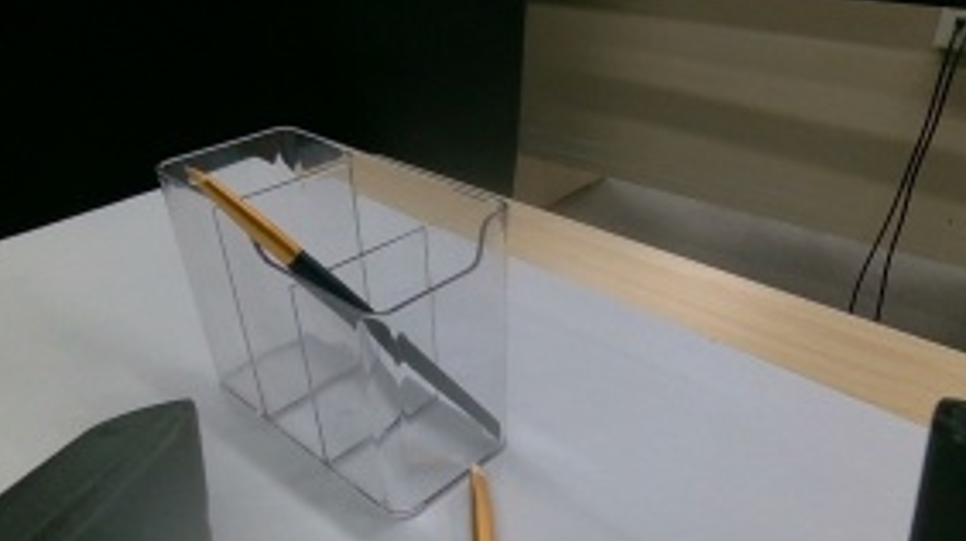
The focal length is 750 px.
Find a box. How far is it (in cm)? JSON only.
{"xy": [375, 385], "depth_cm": 22.9}
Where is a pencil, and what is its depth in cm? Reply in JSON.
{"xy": [481, 511], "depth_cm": 25.7}
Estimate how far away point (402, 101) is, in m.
1.15
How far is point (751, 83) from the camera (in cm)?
133.2
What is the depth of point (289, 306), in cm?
24.3
